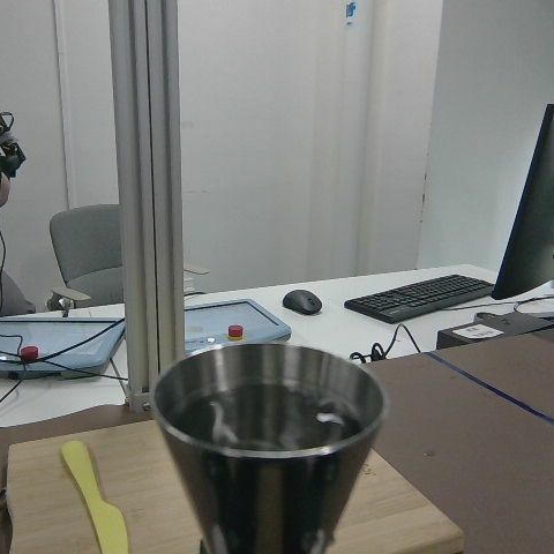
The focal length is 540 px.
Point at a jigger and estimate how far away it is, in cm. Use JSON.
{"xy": [269, 426], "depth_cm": 13.3}
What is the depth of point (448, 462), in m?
0.521
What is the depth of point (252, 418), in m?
0.134
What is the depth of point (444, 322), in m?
1.187
